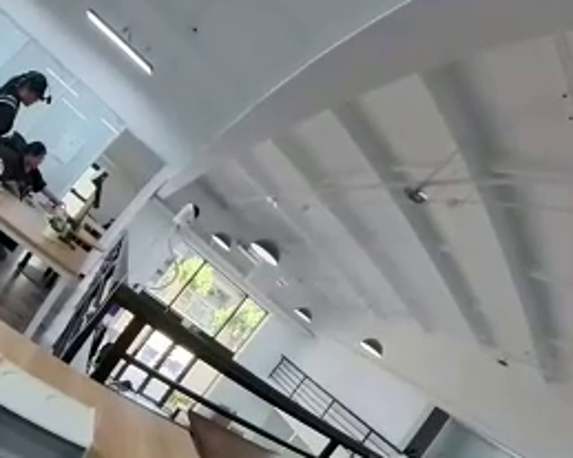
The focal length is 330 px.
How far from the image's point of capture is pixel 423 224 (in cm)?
431.1

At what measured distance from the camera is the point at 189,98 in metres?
5.536

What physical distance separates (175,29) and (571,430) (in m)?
8.484

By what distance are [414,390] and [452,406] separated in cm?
84.1

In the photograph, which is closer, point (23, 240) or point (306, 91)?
point (306, 91)

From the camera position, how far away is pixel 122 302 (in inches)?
48.63

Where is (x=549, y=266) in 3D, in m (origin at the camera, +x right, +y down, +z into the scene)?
(2.822, 0.257, 3.010)

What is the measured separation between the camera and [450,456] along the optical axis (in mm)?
4726

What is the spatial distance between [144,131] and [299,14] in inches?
128.35

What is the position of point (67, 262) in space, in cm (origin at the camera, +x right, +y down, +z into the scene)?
(-141.5, 15.0, 198.9)

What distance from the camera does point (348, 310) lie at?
737.8 centimetres

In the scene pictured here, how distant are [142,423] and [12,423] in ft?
1.619

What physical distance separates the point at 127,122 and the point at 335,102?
15.699 feet

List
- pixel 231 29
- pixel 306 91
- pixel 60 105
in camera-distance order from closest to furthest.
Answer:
1. pixel 306 91
2. pixel 231 29
3. pixel 60 105

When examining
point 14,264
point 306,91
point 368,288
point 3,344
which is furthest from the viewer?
point 368,288

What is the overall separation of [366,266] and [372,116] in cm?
309.8

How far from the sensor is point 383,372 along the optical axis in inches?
238.63

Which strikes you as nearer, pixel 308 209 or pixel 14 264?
pixel 14 264

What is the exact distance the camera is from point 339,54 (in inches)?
48.57

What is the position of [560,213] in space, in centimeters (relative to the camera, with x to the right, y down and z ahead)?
(244.3, -27.7, 253.3)

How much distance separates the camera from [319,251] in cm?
685.4

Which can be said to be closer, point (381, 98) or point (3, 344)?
point (3, 344)

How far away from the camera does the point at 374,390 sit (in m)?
5.901
